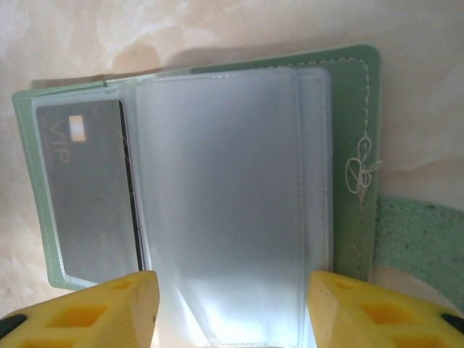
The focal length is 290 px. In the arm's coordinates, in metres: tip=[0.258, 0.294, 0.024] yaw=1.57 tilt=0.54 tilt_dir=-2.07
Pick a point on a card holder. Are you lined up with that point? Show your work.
Card holder: pixel (351, 109)
Where the gripper would land: (240, 278)
Offset right in the picture ≈ 0.030 m
Offset up in the picture ≈ 0.056 m
Picture right, in the arm's axes = (cos(yaw), sin(yaw)) = (cos(1.57), sin(1.57)) = (0.001, 1.000)
Picture up, in the arm's axes = (-sin(yaw), cos(yaw)) = (-1.000, 0.001)
Move = offset right × picture right + offset up × picture up = 0.030 × (0.001, 1.000) + 0.056 × (-1.000, 0.001) = (-0.056, 0.030) m
Target = tip + move = (0.258, 0.294) + (-0.056, 0.030) = (0.202, 0.324) m
Distance to move = √((-0.056)² + 0.030²) = 0.064 m
Lined up (within 0.02 m)? 0.064 ≥ 0.02, so no
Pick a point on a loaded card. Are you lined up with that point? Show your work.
Loaded card: pixel (87, 196)
Where the gripper would land: (240, 278)
Offset right in the picture ≈ -0.077 m
Offset up in the picture ≈ 0.020 m
Picture right, in the arm's axes = (cos(yaw), sin(yaw)) = (cos(1.57), sin(1.57)) = (0.001, 1.000)
Picture up, in the arm's axes = (-sin(yaw), cos(yaw)) = (-1.000, 0.001)
Move = offset right × picture right + offset up × picture up = -0.077 × (0.001, 1.000) + 0.020 × (-1.000, 0.001) = (-0.020, -0.077) m
Target = tip + move = (0.258, 0.294) + (-0.020, -0.077) = (0.238, 0.217) m
Distance to move = √((-0.020)² + (-0.077)²) = 0.080 m
Lined up (within 0.02 m)? 0.080 ≥ 0.02, so no
